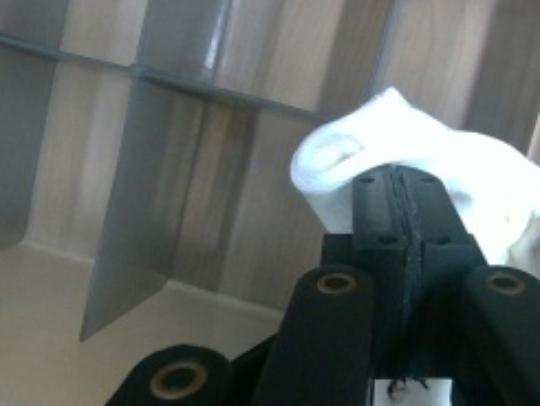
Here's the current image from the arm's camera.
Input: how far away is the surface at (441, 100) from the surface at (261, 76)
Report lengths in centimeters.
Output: 6.4 centimeters
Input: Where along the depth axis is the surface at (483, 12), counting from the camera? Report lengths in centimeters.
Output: Approximately 14.9 centimeters.
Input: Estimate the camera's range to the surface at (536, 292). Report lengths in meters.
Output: Somewhere near 0.066 meters.
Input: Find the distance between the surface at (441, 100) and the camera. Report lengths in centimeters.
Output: Looks like 15.6 centimeters.
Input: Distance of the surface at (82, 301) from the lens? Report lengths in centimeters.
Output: I'd estimate 16.4 centimeters.
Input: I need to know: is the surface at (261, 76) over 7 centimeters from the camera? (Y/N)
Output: Y
